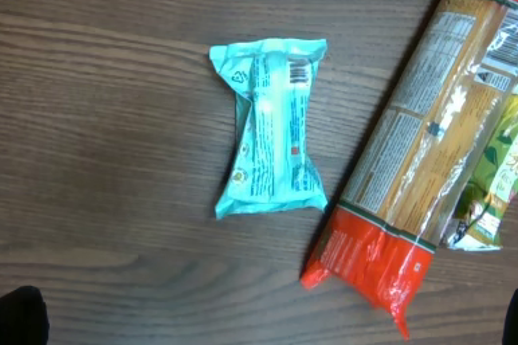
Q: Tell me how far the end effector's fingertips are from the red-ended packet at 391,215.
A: The red-ended packet at 391,215 is 22.1 centimetres away.
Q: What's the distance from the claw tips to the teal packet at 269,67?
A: 22.8 centimetres, roughly.
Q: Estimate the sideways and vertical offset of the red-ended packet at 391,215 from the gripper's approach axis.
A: Go 8.4 centimetres right and 9.5 centimetres down.
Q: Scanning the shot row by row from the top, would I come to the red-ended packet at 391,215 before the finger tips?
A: Yes.
